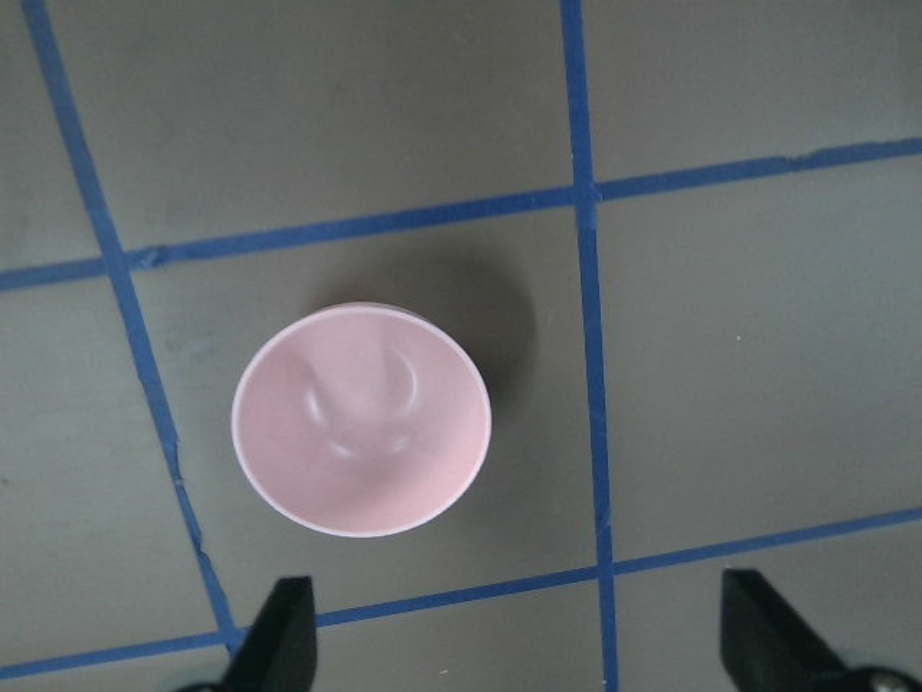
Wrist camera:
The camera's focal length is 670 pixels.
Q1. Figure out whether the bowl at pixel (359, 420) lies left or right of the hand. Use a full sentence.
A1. Relative to the gripper, the bowl at pixel (359, 420) is on the left.

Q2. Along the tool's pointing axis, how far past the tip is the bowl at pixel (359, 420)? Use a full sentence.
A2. Projected onto the approach axis, the distance from the fingertips to the bowl at pixel (359, 420) comes to 203mm.

